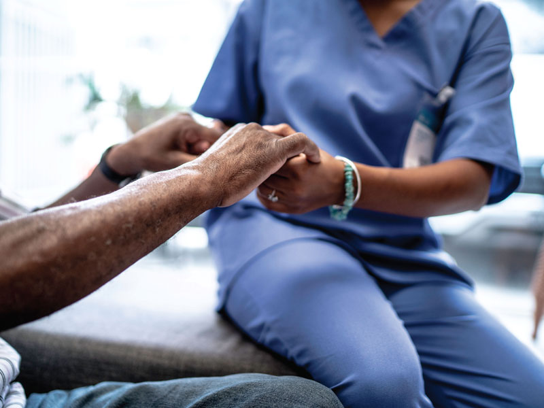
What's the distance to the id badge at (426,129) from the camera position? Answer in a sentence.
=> That's 861mm.
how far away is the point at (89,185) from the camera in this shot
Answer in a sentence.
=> The camera is 798mm from the point at (89,185).
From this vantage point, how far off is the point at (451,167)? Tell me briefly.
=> Maybe 789mm.
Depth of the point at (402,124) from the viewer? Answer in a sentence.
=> The depth is 840mm.
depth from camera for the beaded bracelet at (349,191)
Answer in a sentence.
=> The beaded bracelet at (349,191) sits about 741mm away.
